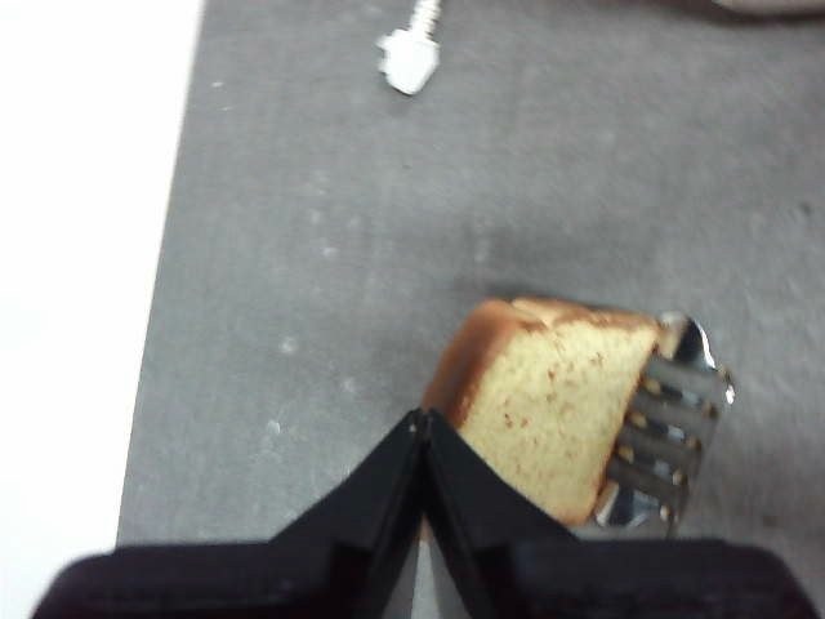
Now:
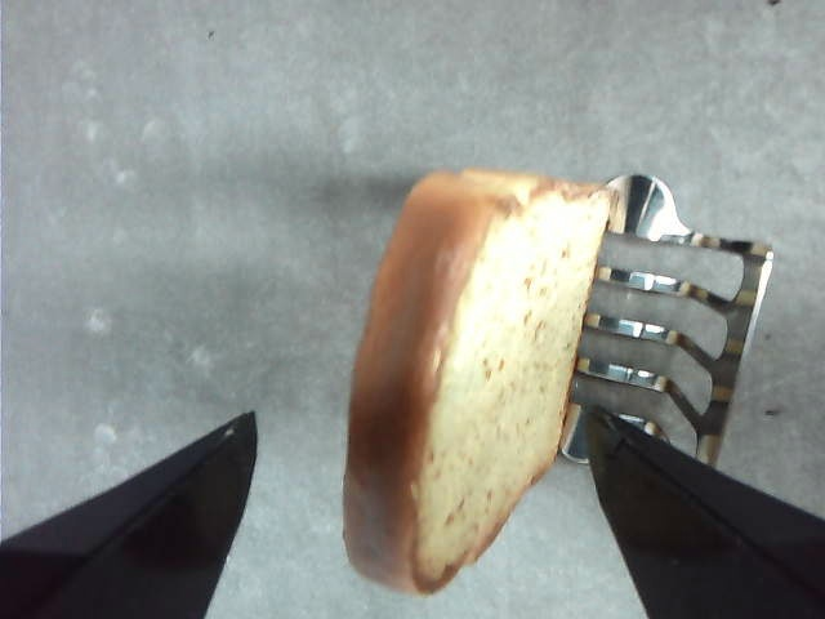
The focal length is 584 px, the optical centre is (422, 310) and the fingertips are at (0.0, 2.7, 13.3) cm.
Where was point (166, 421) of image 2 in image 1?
[316, 427]
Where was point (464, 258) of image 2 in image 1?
[491, 351]
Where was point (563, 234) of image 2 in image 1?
[593, 348]
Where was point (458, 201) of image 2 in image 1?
[497, 318]
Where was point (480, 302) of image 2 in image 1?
[502, 378]
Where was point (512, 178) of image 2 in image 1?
[547, 307]
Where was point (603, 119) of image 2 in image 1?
[664, 271]
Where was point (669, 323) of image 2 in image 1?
[691, 433]
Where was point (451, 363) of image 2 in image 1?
[476, 407]
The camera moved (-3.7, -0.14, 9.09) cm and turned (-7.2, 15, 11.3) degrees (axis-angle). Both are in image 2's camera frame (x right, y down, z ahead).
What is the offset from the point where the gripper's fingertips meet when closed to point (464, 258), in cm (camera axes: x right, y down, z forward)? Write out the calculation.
Match in image 1: (491, 351)
Lens distortion: small
With the camera's turn undone = (491, 351) rotated by (7.2, -15, -11.3) degrees = (337, 278)
Parallax in x = 337 − 464 = -127 px
Pixels from centre = 337 − 422 = -85 px
Depth = (focal length × move right − pixels from centre × move ahead) / parallax = (584 × (-3.7) − (-85) × 9.09) / (-127) = (-2160.8 − (-772.65)) / (-127) = -1388.15 / (-127) = 10.9 cm
Right of the camera = (x − centre x) × depth / focal length = (464 − 422) × 10.9 / 584 = 0.8 cm
Down from the camera = (y − centre y) × depth / focal length = (258 − 310) × 10.9 / 584 = -1.0 cm
Offset = (right, down, depth) − fingertips = (0.8, -1.0, 10.9) − (0.0, 2.7, 13.3) = (0.8, -3.7, -2.4) cm
Would the fingertips close on that exact spot? no
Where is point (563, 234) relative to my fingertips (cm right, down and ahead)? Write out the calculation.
Match in image 1: (593, 348)
Lens distortion: small
With the camera's turn undone = (593, 348) rotated by (7.2, -15, -11.3) degrees = (433, 256)
Parallax in x = 433 − 563 = -130 px
Pixels from centre = 433 − 422 = 11 px
Depth = (focal length × move right − pixels from centre × move ahead) / parallax = (584 × (-3.7) − 11 × 9.09) / (-130) = (-2160.8 − 99.99) / (-130) = -2260.79 / (-130) = 17.4 cm
Right of the camera = (x − centre x) × depth / focal length = (563 − 422) × 17.4 / 584 = 4.2 cm
Down from the camera = (y − centre y) × depth / focal length = (234 − 310) × 17.4 / 584 = -2.3 cm
Offset = (right, down, depth) − fingertips = (4.2, -2.3, 17.4) − (0.0, 2.7, 13.3) = (4.2, -5.0, 4.1) cm
Would the fingertips close on that exact spot? no
